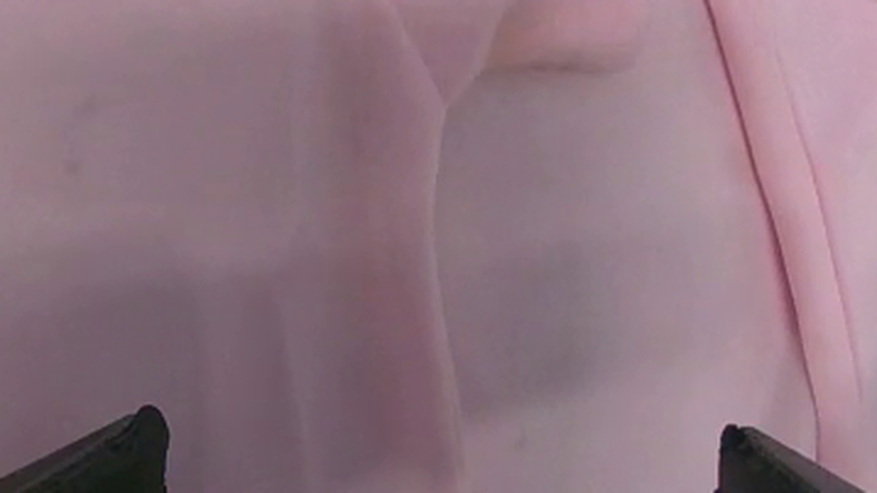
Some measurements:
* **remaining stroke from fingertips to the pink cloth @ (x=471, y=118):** 2.7 in.
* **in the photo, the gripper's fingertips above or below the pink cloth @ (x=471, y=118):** Below.
